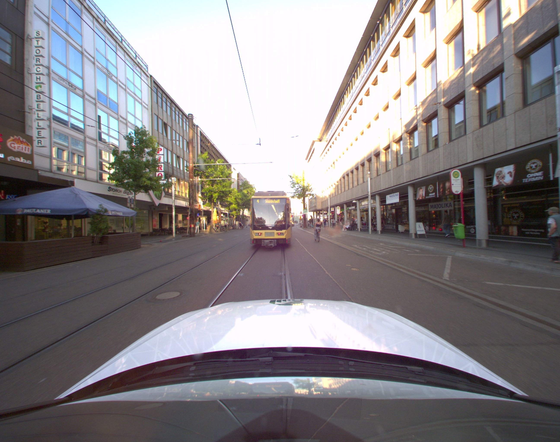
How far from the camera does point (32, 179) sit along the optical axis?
9639mm

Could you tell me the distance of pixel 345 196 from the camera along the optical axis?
29.0 meters

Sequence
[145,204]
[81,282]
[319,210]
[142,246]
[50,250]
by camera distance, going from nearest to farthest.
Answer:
[81,282] < [50,250] < [142,246] < [145,204] < [319,210]

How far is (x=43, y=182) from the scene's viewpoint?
10.1 meters

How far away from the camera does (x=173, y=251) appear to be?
456 inches

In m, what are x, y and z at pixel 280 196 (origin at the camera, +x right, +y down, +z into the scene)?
(-0.19, -1.28, 11.62)

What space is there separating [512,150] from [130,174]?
64.5 feet

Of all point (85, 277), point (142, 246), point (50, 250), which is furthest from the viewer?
point (142, 246)

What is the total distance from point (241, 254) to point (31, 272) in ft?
23.2

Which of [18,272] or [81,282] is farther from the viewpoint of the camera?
[18,272]

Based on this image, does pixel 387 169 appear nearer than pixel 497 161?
No

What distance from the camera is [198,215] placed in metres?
34.7

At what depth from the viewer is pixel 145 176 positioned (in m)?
13.4

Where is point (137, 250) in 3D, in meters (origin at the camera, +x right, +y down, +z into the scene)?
(-8.41, 1.76, 12.07)

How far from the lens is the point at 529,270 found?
229 inches

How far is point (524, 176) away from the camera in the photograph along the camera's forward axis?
804cm

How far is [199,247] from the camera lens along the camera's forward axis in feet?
44.2

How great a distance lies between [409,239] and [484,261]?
23.9 ft

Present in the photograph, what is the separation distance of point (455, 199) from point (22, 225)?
2665cm

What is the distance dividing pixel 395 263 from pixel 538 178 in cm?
600

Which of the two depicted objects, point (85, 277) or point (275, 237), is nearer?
point (85, 277)

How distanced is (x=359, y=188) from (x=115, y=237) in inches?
862

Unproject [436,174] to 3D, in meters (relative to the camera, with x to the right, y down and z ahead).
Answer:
(8.78, -2.59, 12.08)
